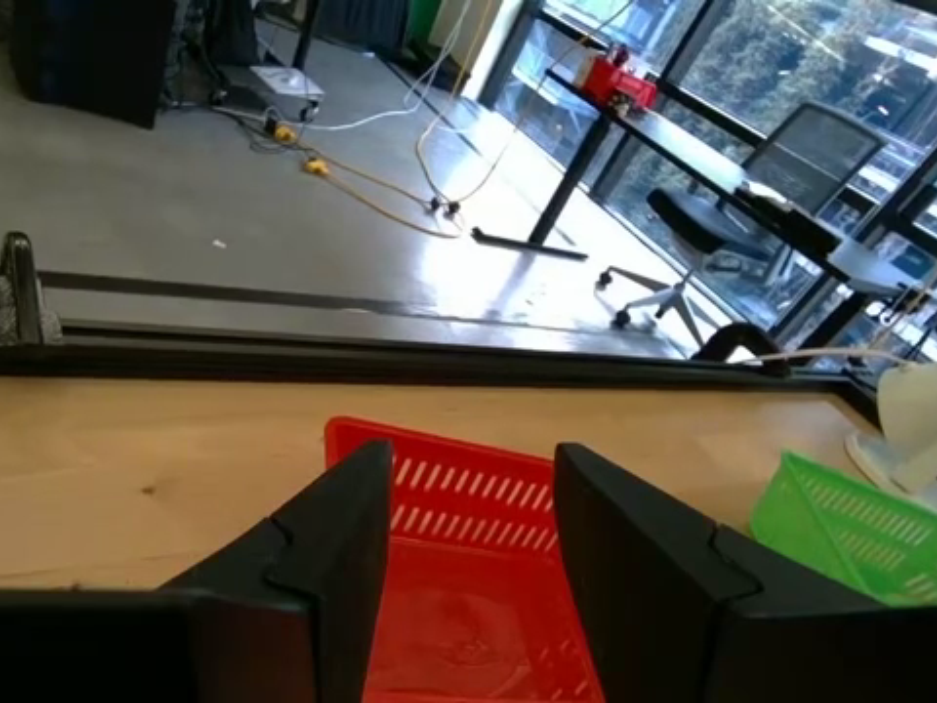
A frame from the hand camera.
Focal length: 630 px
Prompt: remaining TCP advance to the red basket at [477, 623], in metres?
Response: 0.124 metres

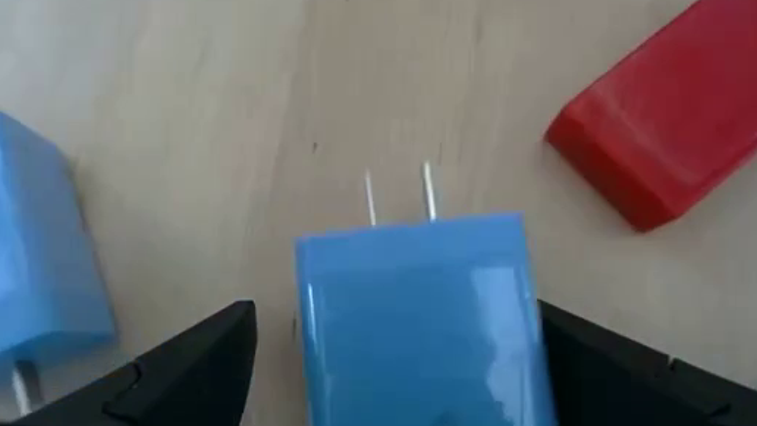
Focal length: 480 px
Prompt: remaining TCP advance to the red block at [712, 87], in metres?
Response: 0.014 metres

